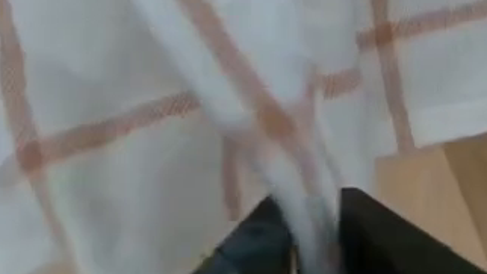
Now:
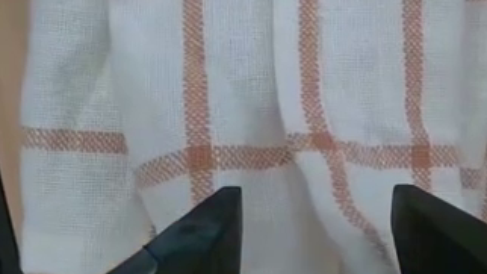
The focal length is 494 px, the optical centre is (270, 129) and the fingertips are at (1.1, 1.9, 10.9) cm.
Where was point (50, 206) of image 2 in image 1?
out of view
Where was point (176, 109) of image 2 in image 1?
[0, 113]
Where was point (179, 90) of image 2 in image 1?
out of view
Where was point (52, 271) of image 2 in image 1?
out of view
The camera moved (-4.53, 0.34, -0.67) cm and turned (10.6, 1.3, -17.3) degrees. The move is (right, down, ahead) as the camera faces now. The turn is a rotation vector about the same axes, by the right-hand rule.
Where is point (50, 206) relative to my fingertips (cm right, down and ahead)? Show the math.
Same point in image 1: out of view, so can't triangulate
Depth ~ 16.1 cm
Right of the camera = (x - centre x) * depth / focal length = (50 - 270) * 16.1 / 494 = -7.2 cm
Down from the camera = (y - centre y) * depth / focal length = (206 - 129) * 16.1 / 494 = 2.5 cm
Offset = (right, down, depth) - fingertips = (-7.2, 2.5, 16.1) - (1.1, 1.9, 10.9) = (-8.3, 0.6, 5.2) cm
Between the fingers? no
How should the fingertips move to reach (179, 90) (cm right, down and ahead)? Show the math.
Same point in image 1: out of view, so can't triangulate
Depth ~ 15.0 cm
Right of the camera = (x - centre x) * depth / focal length = (179 - 270) * 15.0 / 494 = -2.8 cm
Down from the camera = (y - centre y) * depth / focal length = (90 - 129) * 15.0 / 494 = -1.2 cm
Offset = (right, down, depth) - fingertips = (-2.8, -1.2, 15.0) - (1.1, 1.9, 10.9) = (-3.9, -3.1, 4.1) cm
Between the fingers? no
